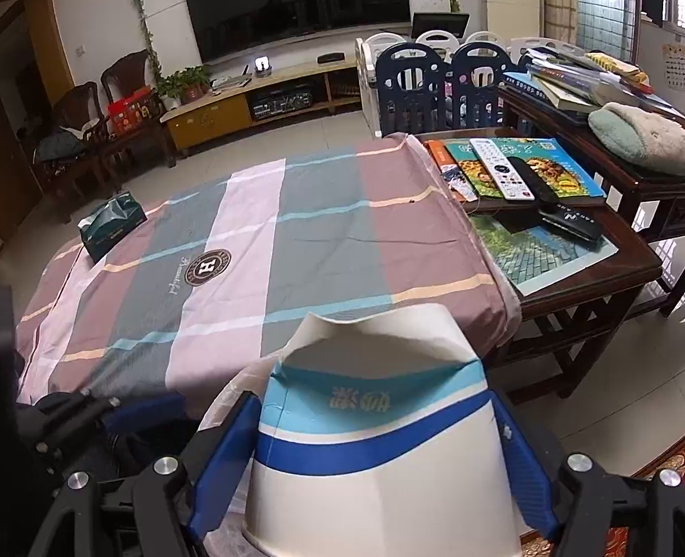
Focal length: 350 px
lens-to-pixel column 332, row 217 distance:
54 cm
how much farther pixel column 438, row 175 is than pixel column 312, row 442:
46 cm
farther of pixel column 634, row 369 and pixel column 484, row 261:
pixel column 634, row 369
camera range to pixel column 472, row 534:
7 cm
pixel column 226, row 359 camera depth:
38 cm
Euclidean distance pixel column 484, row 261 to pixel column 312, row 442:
37 cm
